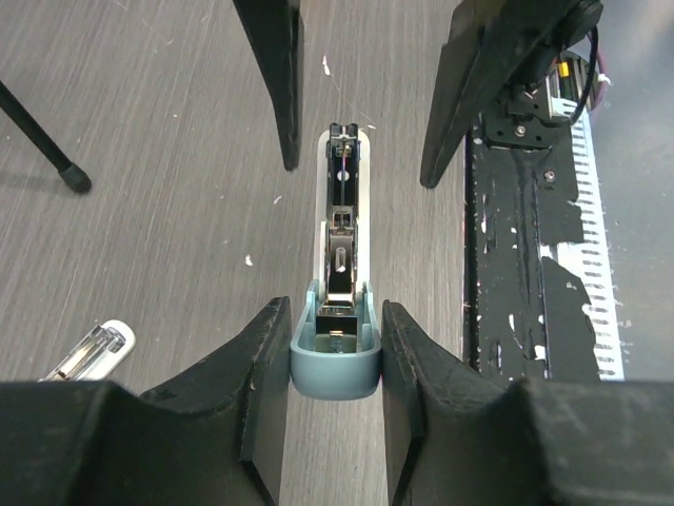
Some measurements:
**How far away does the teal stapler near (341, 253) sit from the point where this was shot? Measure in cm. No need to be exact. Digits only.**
16

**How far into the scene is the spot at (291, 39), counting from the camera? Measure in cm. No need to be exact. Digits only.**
15

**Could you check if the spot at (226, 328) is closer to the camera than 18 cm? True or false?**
False

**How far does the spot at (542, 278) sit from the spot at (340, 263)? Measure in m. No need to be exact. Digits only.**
0.31

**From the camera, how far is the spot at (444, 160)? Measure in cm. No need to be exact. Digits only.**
19

